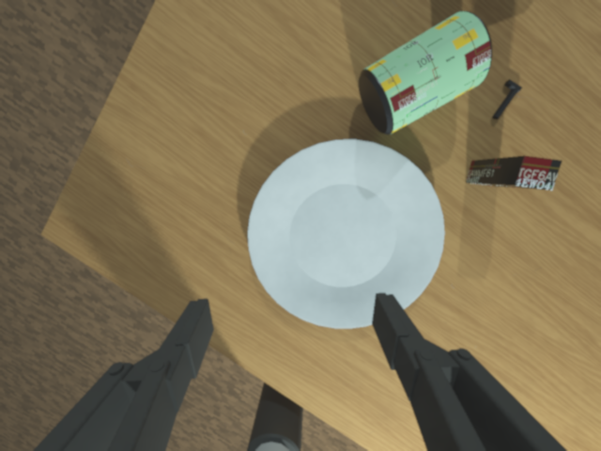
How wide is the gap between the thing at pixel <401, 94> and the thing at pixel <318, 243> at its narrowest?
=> Approximately 1.3 centimeters
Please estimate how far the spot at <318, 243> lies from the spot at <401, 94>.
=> Approximately 19.9 centimeters
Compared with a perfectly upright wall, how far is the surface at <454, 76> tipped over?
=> Approximately 59°
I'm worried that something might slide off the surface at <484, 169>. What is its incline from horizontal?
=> Approximately 90°
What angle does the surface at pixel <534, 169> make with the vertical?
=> Approximately 90°
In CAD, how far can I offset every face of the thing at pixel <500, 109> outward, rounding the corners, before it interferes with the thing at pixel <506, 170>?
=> Approximately 5.1 centimeters
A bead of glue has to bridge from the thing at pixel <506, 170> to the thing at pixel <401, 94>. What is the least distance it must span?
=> Approximately 7.9 centimeters
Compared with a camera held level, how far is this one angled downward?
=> Approximately 78°
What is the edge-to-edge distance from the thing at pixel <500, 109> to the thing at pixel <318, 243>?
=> Approximately 11.0 centimeters
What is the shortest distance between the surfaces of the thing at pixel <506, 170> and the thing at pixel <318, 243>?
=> Approximately 4.7 centimeters
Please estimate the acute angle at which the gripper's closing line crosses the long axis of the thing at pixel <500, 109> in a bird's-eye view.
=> Approximately 59°
